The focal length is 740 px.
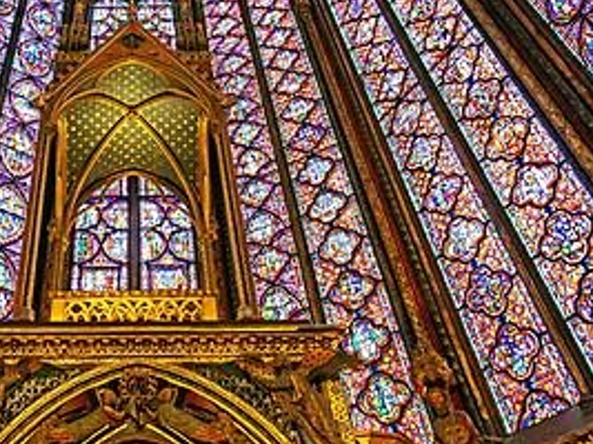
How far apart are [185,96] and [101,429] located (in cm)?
350

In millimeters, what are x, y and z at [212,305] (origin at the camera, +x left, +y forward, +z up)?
(616, 5320, -589)

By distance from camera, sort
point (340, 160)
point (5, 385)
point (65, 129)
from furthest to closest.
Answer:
point (340, 160) → point (65, 129) → point (5, 385)

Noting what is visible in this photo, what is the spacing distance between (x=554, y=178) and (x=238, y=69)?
222 inches

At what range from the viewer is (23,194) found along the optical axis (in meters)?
9.95

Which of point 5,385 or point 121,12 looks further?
point 121,12

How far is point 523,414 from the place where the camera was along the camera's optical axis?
7.68m

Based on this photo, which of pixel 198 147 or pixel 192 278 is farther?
pixel 192 278

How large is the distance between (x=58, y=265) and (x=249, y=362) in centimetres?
193

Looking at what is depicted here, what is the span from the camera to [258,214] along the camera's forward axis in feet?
33.8

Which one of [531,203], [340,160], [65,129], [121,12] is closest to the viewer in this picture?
[65,129]

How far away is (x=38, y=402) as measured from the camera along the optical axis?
4155 mm

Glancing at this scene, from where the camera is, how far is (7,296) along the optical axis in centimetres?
883

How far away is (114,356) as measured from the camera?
4.49 m

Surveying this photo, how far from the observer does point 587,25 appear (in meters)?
7.60

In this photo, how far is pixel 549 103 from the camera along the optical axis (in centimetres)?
776

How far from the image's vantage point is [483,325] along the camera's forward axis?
8291 mm

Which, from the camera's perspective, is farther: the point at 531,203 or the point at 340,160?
the point at 340,160

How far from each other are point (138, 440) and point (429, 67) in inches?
257

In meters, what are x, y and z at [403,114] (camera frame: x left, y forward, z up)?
(-1.33, 9.82, 1.41)

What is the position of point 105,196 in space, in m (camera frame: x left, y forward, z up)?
(2.67, 10.07, 0.35)

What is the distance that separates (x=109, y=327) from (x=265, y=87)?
746cm

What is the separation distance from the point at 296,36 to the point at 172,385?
27.7ft
